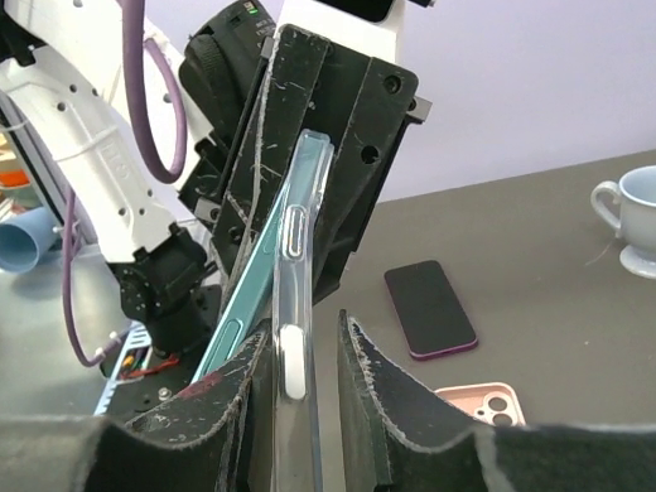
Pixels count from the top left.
Let me know how far beyond the spot at x=389, y=72 the spot at x=526, y=269 sits along the viewing direction. Reply in plain English. Answer: The spot at x=526, y=269 sits 37.4 cm further back.
Could you estimate how far the spot at x=208, y=43 is from the camera? Reply in plain English. Answer: 28.5 cm.
Depth comparison between the spot at x=553, y=324 and the spot at x=52, y=193: which is farther? Reply in plain English. Answer: My answer is the spot at x=52, y=193.
Can you tell how much farther the camera is from the spot at x=153, y=215 than from the spot at x=71, y=105? Reply in plain English. Answer: 6.8 cm farther.
Give an estimate of the distance between the spot at x=553, y=324 and the spot at x=389, y=72. Reply in plain English. Answer: They're about 39.0 cm apart.
What distance is there between the spot at x=71, y=105 and the spot at x=153, y=215? Reply in plain English. Answer: ~11.9 cm
